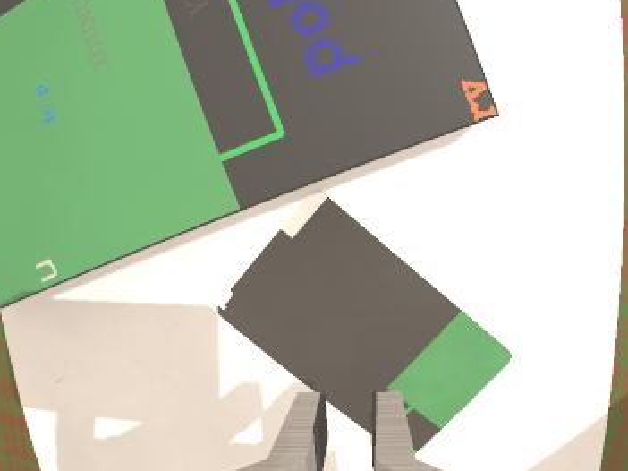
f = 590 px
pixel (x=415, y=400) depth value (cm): 19.1
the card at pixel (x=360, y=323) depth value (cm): 18.8
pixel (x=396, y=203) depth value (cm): 18.0
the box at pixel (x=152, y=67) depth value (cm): 15.7
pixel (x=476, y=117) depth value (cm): 14.9
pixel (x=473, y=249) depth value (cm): 17.9
